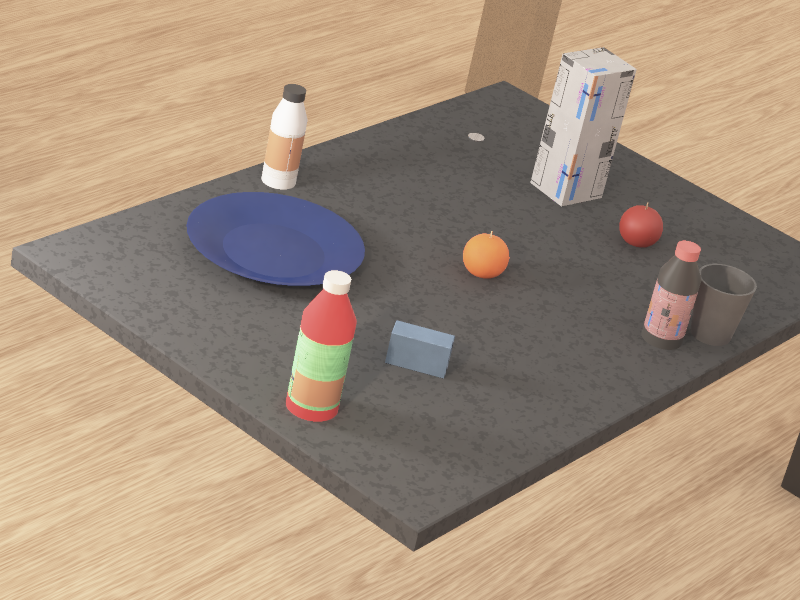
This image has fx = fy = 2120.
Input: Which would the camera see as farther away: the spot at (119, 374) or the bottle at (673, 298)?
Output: The spot at (119, 374)
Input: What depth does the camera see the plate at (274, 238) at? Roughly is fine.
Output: About 2.7 m
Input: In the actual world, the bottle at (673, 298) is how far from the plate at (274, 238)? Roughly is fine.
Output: About 0.5 m
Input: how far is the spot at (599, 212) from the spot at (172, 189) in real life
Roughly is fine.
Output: About 1.8 m
